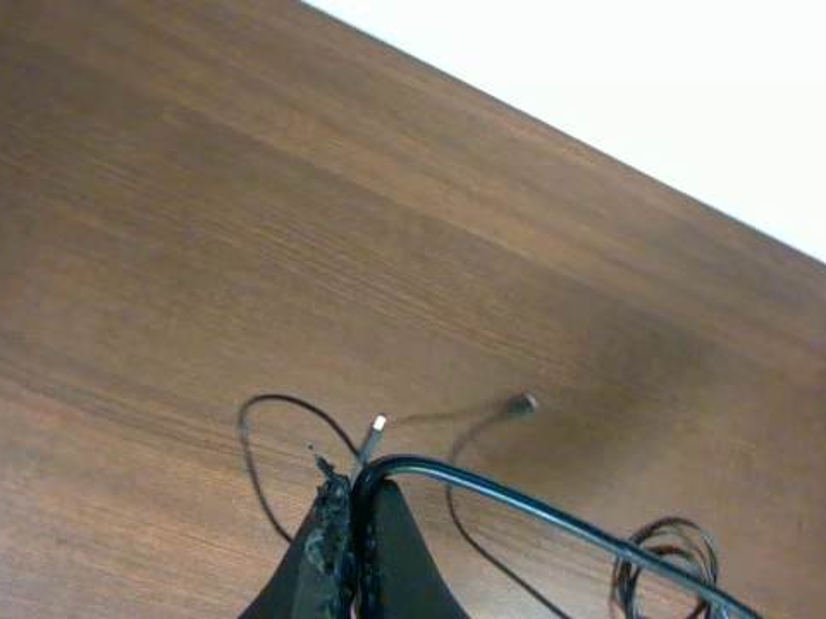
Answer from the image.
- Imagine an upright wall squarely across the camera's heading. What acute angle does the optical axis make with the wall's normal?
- 69°
